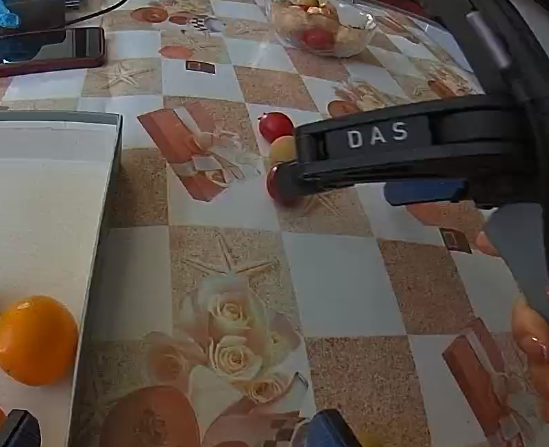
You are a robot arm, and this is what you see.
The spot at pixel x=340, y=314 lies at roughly 8.5 in from the camera.
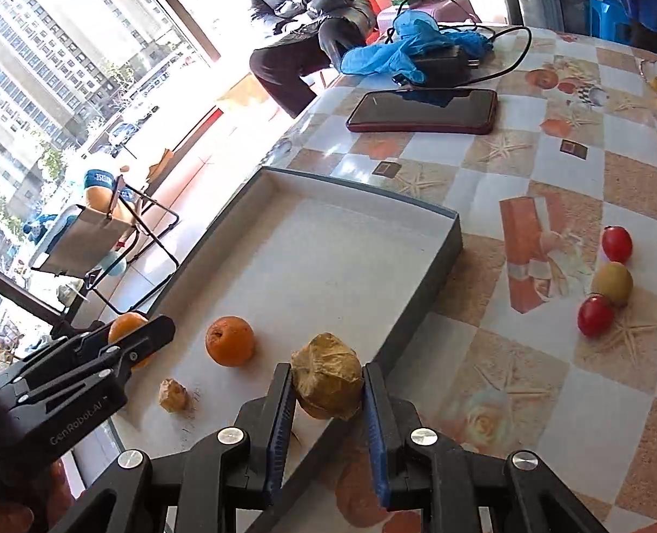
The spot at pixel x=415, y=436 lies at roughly 2.9 in from the camera.
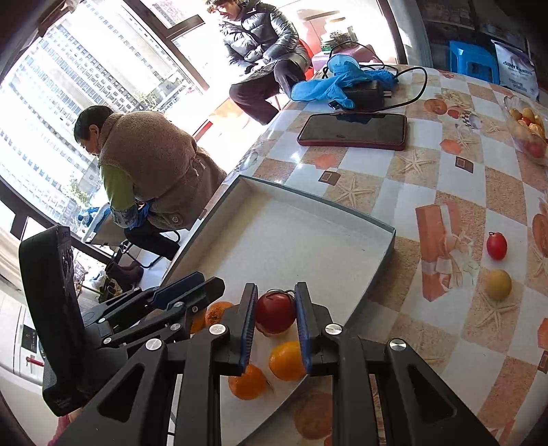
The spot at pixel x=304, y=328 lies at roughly 3.2 in from the camera.
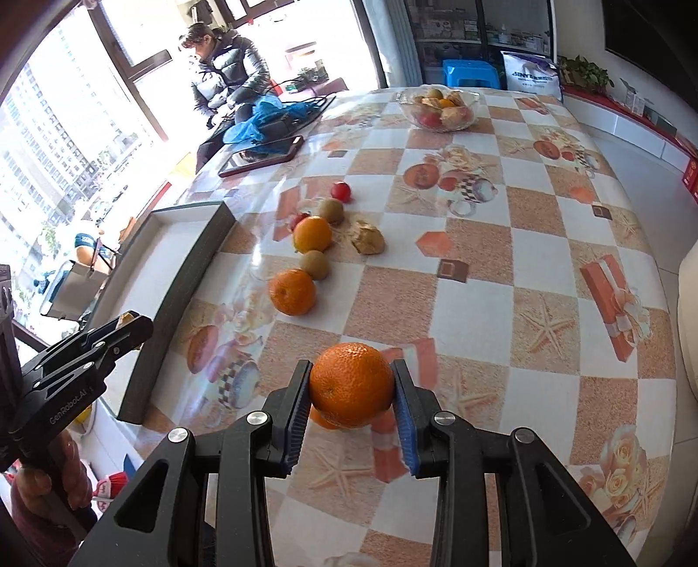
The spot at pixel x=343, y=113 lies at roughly 16.9 in from the camera.
